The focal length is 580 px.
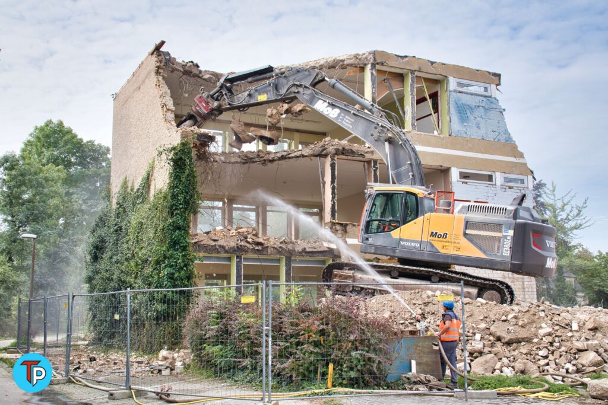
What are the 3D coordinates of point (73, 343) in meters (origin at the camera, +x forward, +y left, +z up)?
(12.91, 5.12, -3.12)

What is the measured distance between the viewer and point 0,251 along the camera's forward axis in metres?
38.4

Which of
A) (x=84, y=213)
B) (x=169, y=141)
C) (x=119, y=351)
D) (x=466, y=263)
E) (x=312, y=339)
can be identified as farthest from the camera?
(x=84, y=213)

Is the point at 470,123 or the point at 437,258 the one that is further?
the point at 470,123

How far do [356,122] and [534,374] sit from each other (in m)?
9.74

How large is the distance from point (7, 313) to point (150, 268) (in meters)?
22.1

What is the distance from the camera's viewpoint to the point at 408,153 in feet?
56.0

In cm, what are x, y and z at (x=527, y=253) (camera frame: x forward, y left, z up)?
(1427, -548, -125)

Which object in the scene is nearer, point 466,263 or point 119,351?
point 119,351

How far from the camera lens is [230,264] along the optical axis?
20969 millimetres

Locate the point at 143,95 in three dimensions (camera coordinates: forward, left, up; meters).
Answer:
(23.30, 6.41, 4.30)

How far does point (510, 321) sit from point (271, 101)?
1191cm

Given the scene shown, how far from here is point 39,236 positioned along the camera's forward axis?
1585 inches

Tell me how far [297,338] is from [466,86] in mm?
17963

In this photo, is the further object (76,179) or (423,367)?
(76,179)

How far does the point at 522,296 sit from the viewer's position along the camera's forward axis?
2297 cm

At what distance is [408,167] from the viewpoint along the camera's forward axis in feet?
55.5

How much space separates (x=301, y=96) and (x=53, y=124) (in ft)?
131

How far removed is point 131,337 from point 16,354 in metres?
9.72

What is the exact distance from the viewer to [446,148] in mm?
23500

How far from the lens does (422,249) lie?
15.5 meters

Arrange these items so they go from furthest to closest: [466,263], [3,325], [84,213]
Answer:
1. [84,213]
2. [3,325]
3. [466,263]

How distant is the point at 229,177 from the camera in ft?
83.4
